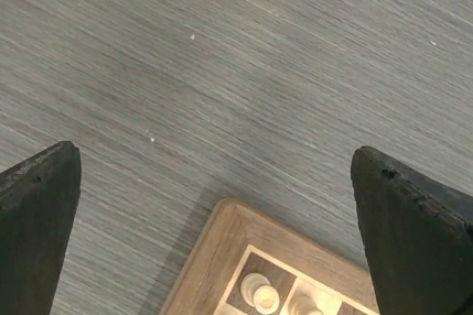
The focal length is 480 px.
- distance camera to the board at <247, 245>: 0.266 m
- end effector lateral offset to the board at <247, 245>: 0.016 m right
